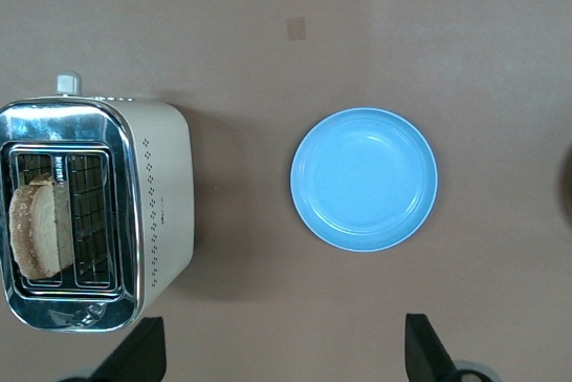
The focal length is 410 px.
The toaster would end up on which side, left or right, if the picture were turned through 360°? Left.
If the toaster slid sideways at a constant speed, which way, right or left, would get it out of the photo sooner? Left.
